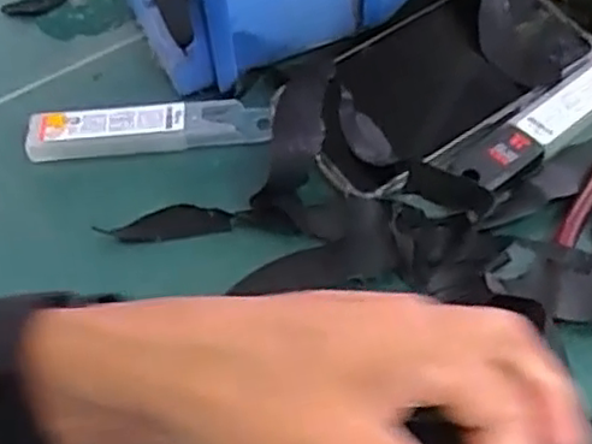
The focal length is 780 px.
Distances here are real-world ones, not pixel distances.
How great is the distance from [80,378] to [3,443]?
0.123 ft

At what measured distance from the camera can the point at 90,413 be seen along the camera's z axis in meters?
0.212

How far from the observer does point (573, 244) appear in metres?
0.349

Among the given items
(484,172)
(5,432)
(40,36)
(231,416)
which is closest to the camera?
(231,416)

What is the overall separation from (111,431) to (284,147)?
19.6cm

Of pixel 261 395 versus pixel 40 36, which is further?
pixel 40 36

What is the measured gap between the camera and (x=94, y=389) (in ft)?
0.676

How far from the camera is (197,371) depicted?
0.199 metres

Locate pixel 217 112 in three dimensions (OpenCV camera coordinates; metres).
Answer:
(-0.041, -0.057, 0.409)

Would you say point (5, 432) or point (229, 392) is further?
point (5, 432)

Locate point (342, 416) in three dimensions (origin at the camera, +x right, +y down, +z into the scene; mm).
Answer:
(12, 50, 199)

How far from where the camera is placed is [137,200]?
16.23 inches

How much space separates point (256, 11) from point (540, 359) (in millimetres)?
238

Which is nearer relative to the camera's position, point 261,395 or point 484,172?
point 261,395

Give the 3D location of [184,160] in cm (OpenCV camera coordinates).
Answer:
(-5.8, -3.2, 40.7)

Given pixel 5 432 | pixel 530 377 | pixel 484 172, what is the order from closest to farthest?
pixel 5 432, pixel 530 377, pixel 484 172

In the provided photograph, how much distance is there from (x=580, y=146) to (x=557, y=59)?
0.174 ft

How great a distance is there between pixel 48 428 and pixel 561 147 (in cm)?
27.5

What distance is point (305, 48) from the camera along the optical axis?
440 millimetres

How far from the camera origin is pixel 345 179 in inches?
14.81

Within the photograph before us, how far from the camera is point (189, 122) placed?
40.5 cm

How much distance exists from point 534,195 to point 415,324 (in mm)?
171

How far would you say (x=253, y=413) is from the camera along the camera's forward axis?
0.196 metres
